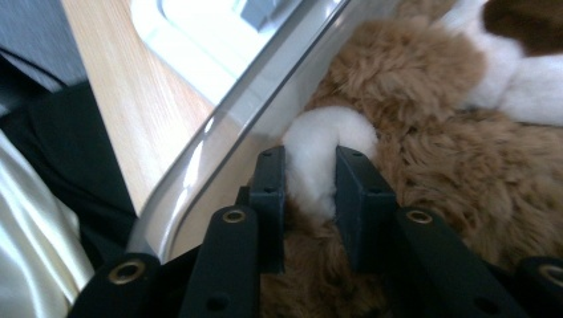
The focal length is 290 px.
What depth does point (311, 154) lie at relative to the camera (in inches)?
4.33

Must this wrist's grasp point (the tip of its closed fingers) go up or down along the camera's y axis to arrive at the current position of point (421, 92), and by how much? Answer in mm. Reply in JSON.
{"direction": "up", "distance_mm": 35}

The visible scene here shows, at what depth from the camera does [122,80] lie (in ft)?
0.705

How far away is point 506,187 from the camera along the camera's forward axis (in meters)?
0.106

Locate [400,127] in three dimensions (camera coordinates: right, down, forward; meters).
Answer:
(0.052, -0.014, 0.124)

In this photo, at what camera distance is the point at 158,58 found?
0.215 m

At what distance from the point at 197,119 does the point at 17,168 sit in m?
0.261

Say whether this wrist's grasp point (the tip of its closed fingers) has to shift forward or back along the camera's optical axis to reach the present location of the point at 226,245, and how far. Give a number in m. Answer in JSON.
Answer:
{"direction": "back", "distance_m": 0.051}

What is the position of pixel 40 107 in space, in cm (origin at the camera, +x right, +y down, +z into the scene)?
(-29.3, -6.3, 34.9)

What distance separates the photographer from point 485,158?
10.9 centimetres

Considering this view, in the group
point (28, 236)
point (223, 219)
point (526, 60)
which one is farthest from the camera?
point (28, 236)

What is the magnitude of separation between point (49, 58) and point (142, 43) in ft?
3.122

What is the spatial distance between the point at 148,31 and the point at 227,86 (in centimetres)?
7.6

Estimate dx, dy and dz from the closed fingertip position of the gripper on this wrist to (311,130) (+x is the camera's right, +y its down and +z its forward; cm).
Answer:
(0.4, -2.0, 0.4)

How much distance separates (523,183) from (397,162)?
45mm

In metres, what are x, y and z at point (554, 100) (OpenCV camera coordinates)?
(0.091, -0.020, 0.095)

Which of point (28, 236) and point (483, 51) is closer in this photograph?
point (483, 51)

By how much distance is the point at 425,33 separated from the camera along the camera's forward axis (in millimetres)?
114

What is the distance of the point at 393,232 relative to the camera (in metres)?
0.071

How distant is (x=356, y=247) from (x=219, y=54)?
0.583ft

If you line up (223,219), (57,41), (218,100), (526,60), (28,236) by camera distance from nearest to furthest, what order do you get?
(223,219) < (526,60) < (218,100) < (28,236) < (57,41)

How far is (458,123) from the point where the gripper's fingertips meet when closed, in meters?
0.066

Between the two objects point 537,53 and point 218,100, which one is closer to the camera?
point 537,53

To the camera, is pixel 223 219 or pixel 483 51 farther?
pixel 483 51

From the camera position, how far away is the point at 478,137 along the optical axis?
11.0cm

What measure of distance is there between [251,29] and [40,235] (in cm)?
30.7

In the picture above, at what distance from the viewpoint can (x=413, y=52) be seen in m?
0.116
